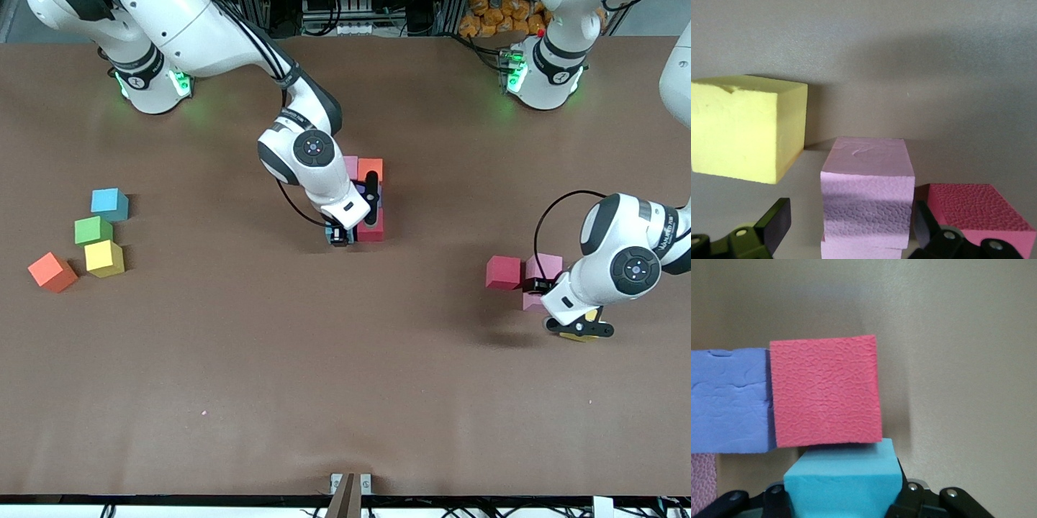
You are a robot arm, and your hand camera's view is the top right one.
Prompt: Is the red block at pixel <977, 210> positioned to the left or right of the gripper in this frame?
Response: Right

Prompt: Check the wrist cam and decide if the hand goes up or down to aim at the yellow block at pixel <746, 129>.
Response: Up

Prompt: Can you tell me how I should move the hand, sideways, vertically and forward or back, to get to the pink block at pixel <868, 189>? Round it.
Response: Right by 0 inches / up by 1 inch / back by 1 inch

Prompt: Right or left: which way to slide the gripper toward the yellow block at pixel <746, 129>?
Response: Left

